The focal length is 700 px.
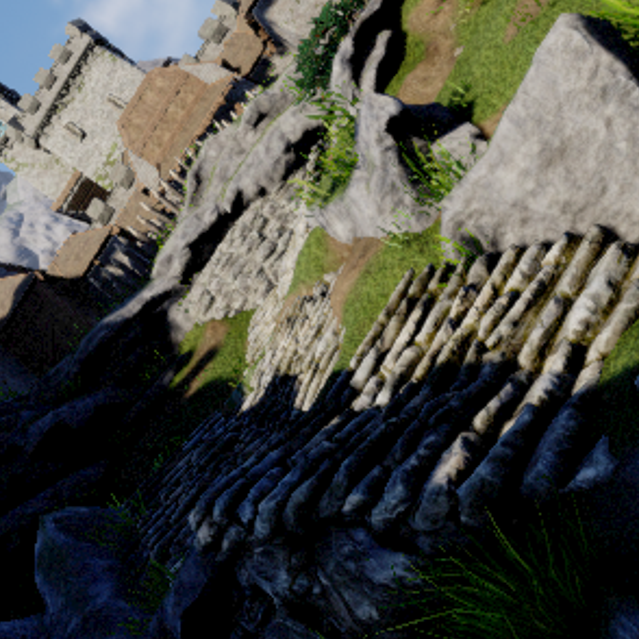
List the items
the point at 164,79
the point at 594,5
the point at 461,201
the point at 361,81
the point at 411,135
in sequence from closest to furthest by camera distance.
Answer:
the point at 461,201
the point at 594,5
the point at 411,135
the point at 361,81
the point at 164,79

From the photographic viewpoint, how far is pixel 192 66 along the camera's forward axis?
30185mm

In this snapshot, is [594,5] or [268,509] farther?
[594,5]

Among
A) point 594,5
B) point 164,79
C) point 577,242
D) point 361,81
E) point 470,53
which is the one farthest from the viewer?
point 164,79

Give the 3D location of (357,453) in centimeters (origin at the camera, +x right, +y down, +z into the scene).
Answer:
(25, 100, 573)

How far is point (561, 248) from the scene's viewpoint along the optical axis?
6559 millimetres

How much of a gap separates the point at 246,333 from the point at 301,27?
1681 centimetres

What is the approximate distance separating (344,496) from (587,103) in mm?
3787

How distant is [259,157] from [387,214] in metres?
11.2

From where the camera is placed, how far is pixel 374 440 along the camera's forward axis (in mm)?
5890

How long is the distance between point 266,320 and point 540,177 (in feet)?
36.0

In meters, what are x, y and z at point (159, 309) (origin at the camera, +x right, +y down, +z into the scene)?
(-4.81, -0.36, 20.29)

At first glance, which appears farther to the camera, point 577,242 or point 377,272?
point 377,272

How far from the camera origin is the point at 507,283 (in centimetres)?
681

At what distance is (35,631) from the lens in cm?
1021

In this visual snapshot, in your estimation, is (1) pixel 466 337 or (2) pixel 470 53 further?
(2) pixel 470 53

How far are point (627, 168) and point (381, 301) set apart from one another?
140 inches

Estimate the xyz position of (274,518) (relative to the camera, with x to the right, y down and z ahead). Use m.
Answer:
(-0.40, 1.56, 5.86)

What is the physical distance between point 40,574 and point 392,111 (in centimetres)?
887

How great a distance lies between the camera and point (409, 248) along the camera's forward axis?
8.95m

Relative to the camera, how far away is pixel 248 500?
6.10 metres

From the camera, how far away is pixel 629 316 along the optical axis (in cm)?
538

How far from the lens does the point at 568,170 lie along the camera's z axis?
6.45 m
